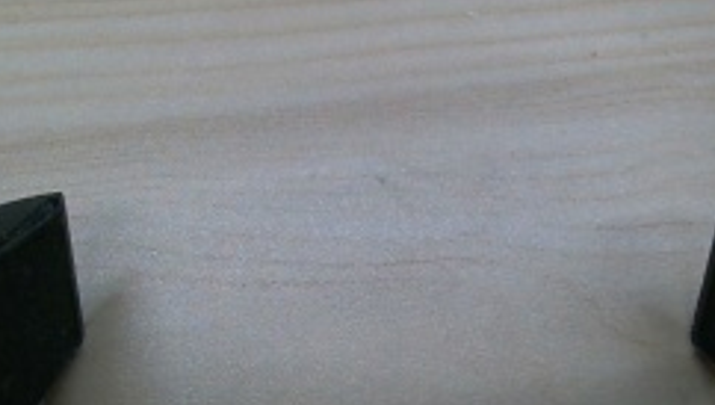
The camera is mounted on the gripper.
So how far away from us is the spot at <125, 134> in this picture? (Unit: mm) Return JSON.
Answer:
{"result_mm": 98}
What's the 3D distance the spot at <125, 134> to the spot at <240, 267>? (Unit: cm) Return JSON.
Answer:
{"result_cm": 2.9}
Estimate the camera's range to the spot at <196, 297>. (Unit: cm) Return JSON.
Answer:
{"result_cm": 8.6}
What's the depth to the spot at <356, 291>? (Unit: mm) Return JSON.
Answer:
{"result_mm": 86}
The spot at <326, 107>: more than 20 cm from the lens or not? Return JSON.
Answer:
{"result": false}
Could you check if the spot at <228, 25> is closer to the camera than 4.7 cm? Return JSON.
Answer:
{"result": false}
